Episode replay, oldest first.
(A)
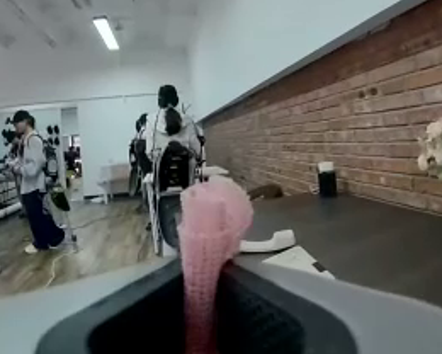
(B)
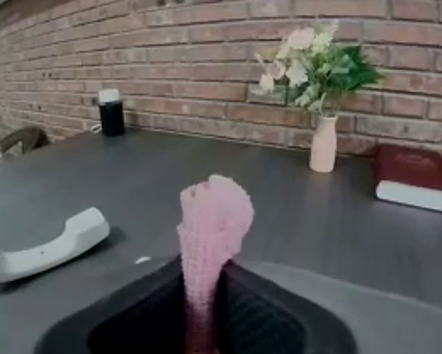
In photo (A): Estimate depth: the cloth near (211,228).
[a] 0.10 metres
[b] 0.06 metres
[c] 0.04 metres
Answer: a
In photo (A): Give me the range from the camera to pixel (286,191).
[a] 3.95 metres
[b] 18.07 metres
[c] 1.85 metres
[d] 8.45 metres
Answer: c
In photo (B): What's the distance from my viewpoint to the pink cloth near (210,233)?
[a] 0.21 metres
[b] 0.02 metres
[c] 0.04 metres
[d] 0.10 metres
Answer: d
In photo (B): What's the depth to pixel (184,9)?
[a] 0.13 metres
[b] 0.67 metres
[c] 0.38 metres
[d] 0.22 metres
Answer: b
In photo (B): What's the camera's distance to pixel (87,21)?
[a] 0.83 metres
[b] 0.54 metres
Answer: a
